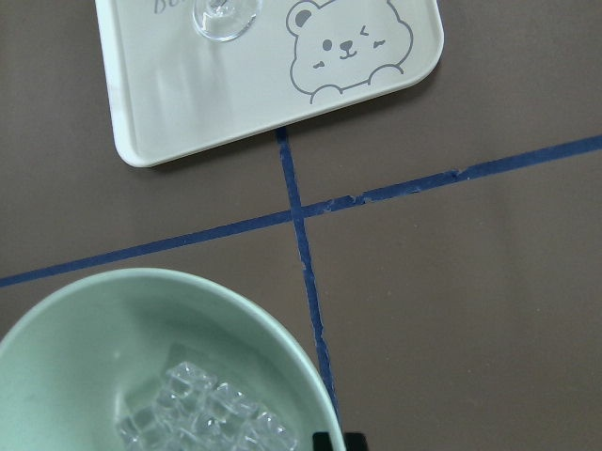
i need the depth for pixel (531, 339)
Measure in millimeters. The depth is 308 mm.
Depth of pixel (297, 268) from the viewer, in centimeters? About 37.0 cm.
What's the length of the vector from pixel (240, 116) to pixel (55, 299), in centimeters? Approximately 25.0 cm.
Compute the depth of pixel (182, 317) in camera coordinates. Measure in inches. 7.5 in from the camera.
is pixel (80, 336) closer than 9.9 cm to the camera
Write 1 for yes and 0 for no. 0
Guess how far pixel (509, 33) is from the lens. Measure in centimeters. Its depth is about 31.9 cm.
